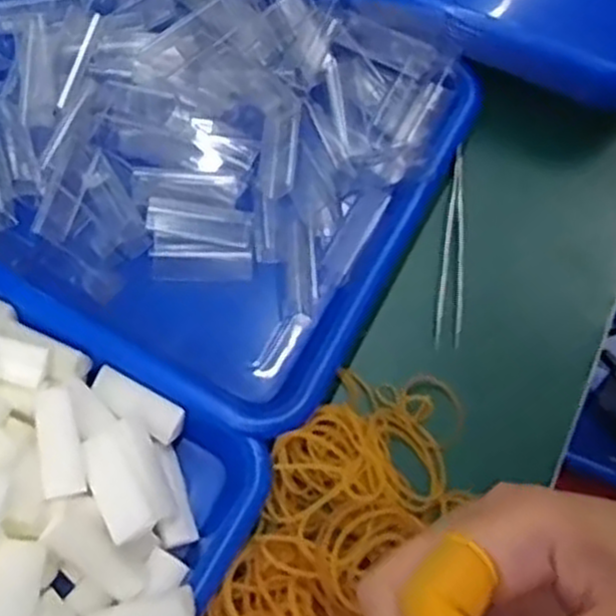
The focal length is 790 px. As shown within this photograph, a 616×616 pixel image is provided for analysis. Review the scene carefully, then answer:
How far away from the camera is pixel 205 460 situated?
38.5cm

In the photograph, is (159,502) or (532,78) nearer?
(159,502)

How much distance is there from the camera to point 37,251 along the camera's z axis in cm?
40.4

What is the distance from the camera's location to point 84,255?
0.403 meters

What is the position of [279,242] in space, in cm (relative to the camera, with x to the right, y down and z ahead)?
(-1.6, -3.6, 42.4)

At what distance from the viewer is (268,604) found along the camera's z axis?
0.340m

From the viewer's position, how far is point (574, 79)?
439mm

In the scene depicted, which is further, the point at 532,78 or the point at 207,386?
the point at 532,78

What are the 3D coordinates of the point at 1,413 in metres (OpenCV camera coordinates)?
(-0.136, 0.047, 0.345)

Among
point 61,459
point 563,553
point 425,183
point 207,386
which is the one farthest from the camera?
point 425,183

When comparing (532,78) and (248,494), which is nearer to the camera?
(248,494)

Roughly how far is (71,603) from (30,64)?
278mm

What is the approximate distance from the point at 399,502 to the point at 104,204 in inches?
8.22

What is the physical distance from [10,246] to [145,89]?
0.113m

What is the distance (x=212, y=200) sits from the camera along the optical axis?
0.418 m

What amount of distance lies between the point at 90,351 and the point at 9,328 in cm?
4.2

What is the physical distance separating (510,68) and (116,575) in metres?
0.331

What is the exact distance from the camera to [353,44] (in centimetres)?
43.9

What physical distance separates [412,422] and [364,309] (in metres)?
0.059

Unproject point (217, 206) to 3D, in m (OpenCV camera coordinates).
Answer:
(-0.049, -0.055, 0.418)

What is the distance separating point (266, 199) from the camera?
16.54 inches

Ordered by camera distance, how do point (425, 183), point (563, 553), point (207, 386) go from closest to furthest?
1. point (563, 553)
2. point (207, 386)
3. point (425, 183)

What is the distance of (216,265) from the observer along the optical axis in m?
0.415
